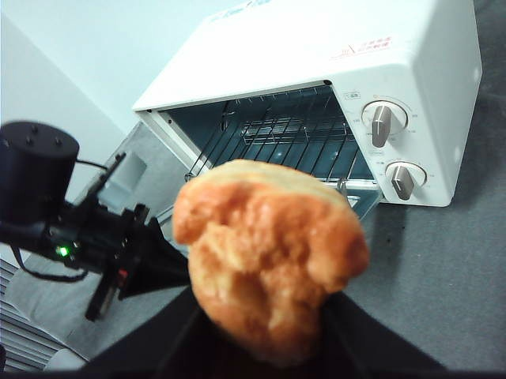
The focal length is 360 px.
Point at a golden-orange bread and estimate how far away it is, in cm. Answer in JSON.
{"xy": [265, 257], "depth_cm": 8.0}
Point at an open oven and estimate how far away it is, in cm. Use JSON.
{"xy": [356, 55], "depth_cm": 28.0}
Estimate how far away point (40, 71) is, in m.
1.26
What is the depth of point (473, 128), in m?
0.43
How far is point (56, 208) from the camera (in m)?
0.32
